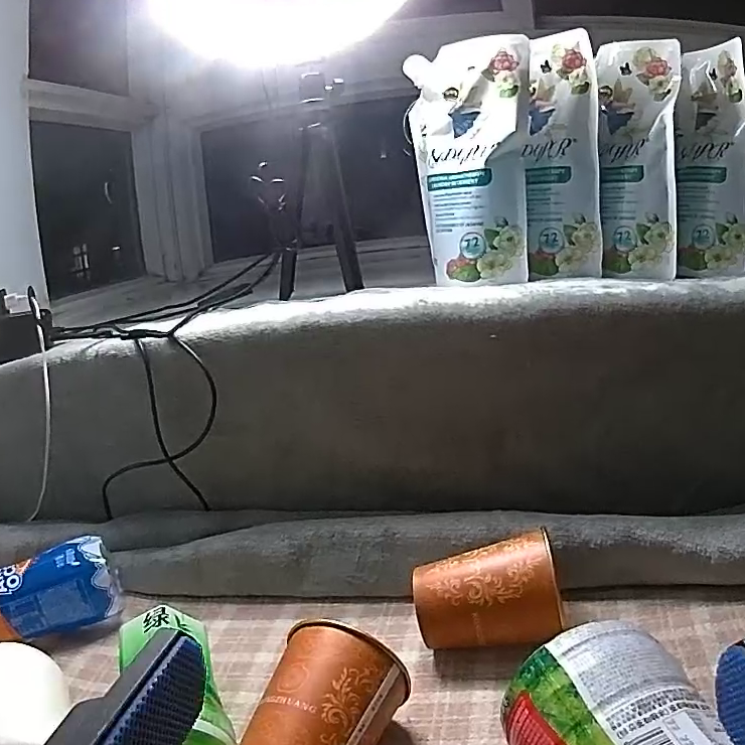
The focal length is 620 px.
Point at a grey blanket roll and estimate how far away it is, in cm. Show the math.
Pixel: (413, 537)
Edges: (389, 513), (393, 599)
Size in pixels = sqrt((393 - 389)^2 + (599 - 513)^2) = 86 px
Real size: about 5.9 cm
Depth = focal length * real size / size in pixels = 620 * 5.9 / 86 = 42.5 cm
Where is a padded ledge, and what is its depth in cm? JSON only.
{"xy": [413, 390], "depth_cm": 41.7}
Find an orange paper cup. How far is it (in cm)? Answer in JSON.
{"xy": [322, 714], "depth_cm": 25.8}
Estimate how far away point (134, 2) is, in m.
0.843
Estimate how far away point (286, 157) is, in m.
0.443
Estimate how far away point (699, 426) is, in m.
0.414
